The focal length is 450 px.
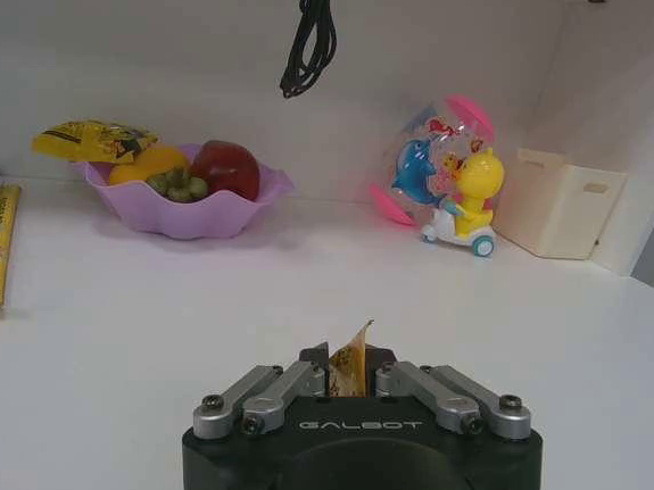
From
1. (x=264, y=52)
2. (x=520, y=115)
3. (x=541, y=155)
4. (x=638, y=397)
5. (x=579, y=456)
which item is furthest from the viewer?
(x=520, y=115)

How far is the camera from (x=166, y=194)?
401 millimetres

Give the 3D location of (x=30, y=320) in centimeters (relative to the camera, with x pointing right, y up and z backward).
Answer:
(-18.2, -4.6, -26.8)

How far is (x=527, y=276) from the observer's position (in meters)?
0.497

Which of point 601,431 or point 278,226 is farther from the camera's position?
point 278,226

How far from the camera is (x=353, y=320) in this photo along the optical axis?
342mm

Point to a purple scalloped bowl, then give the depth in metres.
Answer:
(193, 213), 0.383 metres

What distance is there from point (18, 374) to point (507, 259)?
495 millimetres

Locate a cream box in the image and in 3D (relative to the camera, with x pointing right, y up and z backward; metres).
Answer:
(559, 201), at (0.284, 0.053, -0.544)

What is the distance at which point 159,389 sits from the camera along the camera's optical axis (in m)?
0.236

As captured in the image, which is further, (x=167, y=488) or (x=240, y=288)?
(x=240, y=288)

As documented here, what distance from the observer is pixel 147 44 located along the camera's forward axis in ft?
1.609

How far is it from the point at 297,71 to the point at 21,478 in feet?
0.991

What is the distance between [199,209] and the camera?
380 millimetres

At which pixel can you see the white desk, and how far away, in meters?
[193, 320], 0.302 meters

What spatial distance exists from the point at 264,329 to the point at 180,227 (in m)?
0.147

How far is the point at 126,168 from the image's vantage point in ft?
1.404

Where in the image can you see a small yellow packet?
[354, 353]

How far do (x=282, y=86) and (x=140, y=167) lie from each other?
17.1 cm

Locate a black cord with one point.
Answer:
(312,38)

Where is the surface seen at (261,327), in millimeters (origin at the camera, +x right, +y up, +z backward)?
(-46, -58, -308)

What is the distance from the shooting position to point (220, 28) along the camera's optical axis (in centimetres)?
50.8
